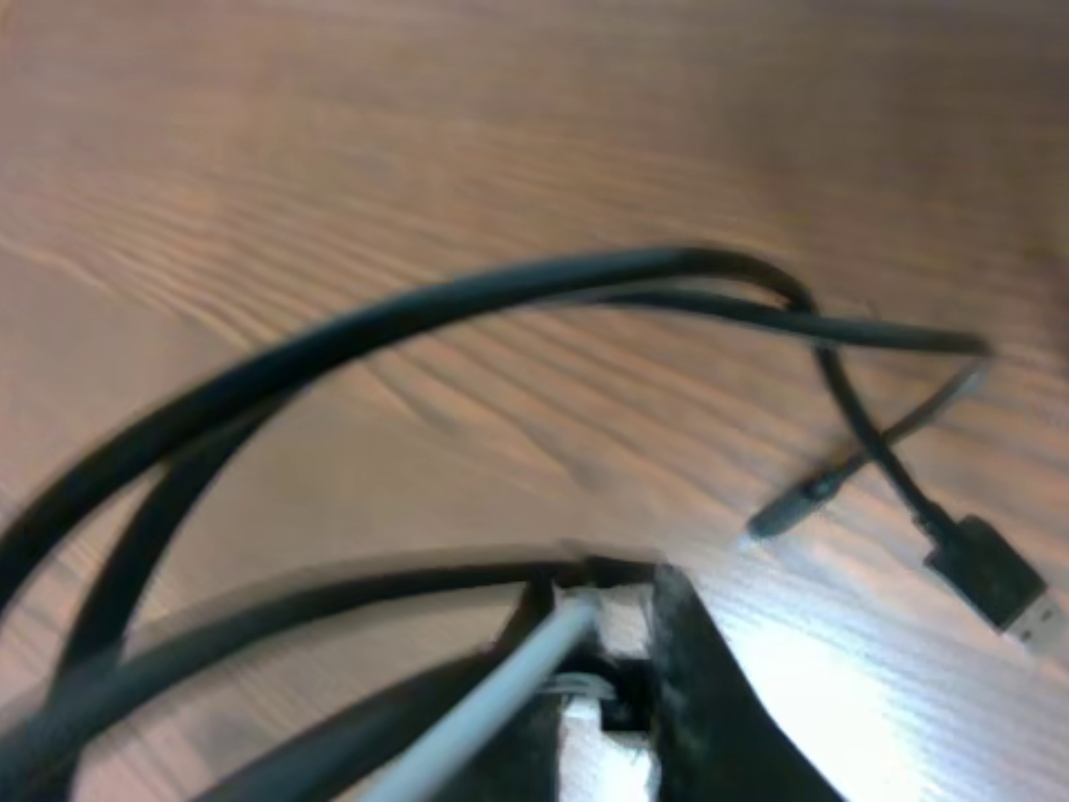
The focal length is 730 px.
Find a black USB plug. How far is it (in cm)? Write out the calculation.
Pixel: (976, 560)
Endpoints: (974, 605), (1021, 557)
Span in the image = sqrt((1021 - 974)^2 + (605 - 557)^2) = 67 px
Physical span: about 2.0 cm
Distance from the camera = focal length * physical span / span in the image = 730 * 2.0 / 67 = 21.8 cm
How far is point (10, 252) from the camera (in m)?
0.57
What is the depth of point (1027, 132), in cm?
22.0
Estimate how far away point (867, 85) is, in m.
0.24
